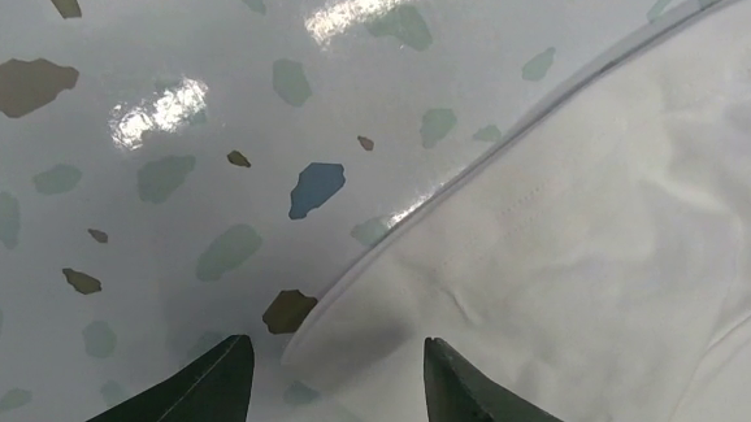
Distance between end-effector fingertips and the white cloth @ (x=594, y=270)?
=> 9.0 cm
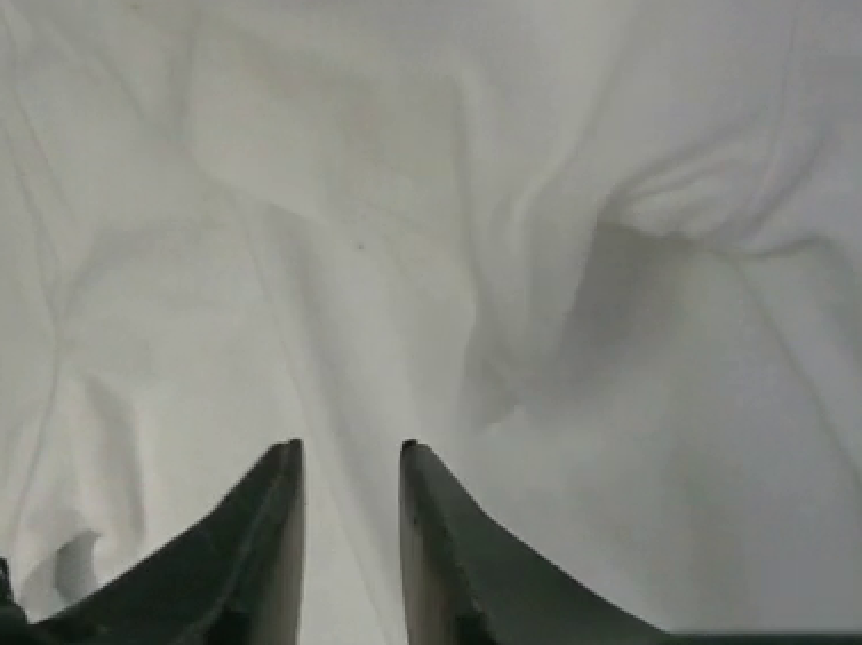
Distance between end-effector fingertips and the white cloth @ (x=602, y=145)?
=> 7.4 cm
